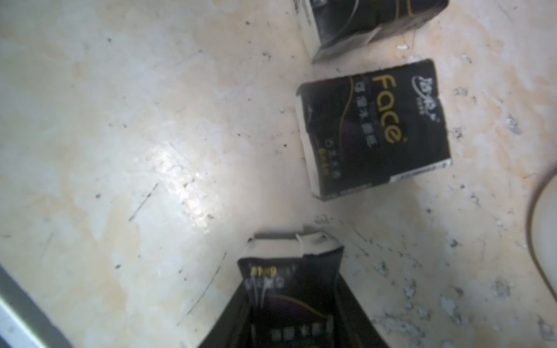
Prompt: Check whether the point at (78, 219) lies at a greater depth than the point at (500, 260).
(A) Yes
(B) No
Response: B

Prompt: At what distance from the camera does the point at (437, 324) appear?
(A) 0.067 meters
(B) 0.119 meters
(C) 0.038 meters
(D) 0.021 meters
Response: B

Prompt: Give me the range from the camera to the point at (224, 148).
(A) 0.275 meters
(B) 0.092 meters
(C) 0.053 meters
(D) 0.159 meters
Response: B

